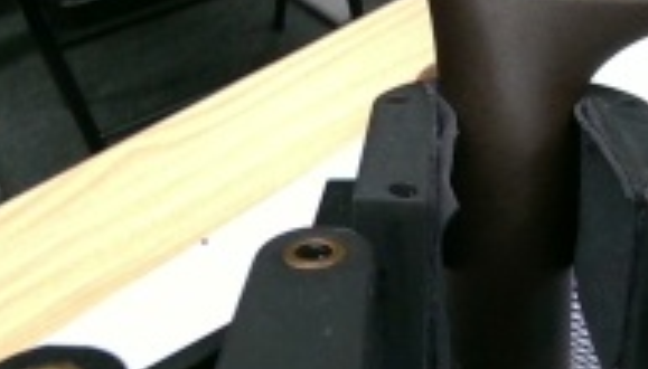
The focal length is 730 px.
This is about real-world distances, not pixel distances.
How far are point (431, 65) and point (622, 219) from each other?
28.5 cm

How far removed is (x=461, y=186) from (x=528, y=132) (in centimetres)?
1.2

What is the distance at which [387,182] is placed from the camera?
8.2 cm

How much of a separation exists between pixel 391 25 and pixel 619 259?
329 mm

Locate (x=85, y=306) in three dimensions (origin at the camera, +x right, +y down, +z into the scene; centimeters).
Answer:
(-8.4, 4.4, 28.3)

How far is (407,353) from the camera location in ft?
0.275

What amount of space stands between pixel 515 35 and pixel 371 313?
4.6cm

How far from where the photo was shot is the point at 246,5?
158.0 centimetres

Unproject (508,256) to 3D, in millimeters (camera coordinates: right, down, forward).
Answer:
(26, 10, 99)

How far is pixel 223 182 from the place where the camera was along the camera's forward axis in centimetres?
31.9

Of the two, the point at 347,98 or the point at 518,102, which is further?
the point at 347,98

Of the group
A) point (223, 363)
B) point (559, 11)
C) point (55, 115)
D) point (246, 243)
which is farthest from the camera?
point (55, 115)

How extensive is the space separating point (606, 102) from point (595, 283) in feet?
0.084

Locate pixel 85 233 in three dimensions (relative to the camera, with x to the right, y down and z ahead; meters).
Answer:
(-0.092, 0.019, 0.311)

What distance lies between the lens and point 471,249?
101mm

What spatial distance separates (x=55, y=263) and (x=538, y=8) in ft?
0.823

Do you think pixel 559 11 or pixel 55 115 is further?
pixel 55 115

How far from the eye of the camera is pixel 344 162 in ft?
0.962

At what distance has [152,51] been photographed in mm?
1496

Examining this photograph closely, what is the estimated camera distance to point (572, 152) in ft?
0.320

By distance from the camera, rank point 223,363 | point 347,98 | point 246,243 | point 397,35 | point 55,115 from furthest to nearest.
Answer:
point 55,115, point 397,35, point 347,98, point 246,243, point 223,363

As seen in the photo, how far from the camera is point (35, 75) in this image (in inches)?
59.90

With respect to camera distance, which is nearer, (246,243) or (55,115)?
(246,243)
